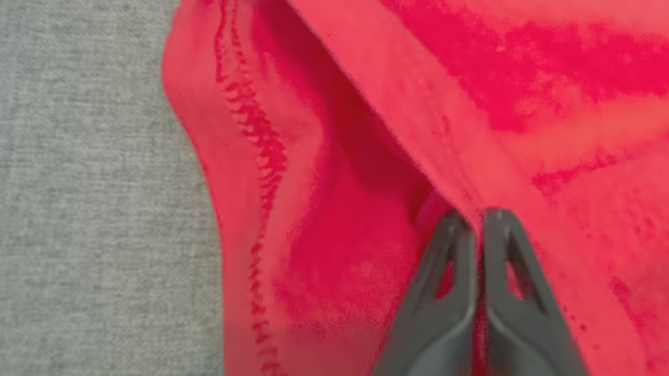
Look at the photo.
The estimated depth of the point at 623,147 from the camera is 13.9cm.
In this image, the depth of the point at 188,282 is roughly 13.2cm.
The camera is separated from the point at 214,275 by 13.3cm.
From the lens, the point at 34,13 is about 14.9cm away.
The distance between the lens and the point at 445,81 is 11.7cm.
